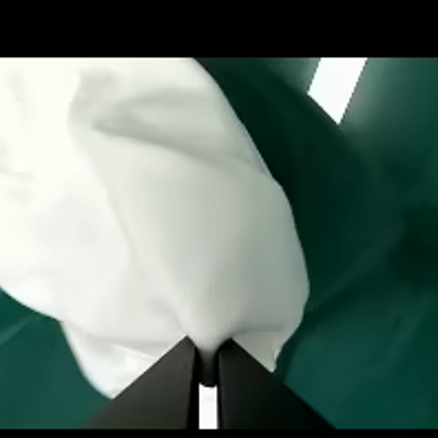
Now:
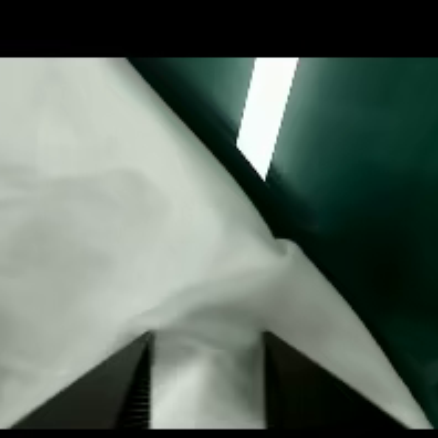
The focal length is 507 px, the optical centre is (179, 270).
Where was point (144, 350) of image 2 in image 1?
on the gripper
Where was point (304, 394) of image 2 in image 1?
on the gripper
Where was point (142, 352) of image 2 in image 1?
on the gripper
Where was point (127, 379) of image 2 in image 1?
on the gripper
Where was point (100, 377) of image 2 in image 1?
on the gripper
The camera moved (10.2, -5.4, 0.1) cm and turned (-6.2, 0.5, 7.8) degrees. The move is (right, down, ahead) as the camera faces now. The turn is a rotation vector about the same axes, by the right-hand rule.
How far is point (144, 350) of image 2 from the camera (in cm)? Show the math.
In image 1: it moves with the camera, so can't triangulate
Depth by eye ~ 14.9 cm
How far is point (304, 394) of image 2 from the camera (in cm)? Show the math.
In image 1: it moves with the camera, so can't triangulate
Depth by eye ~ 12.5 cm
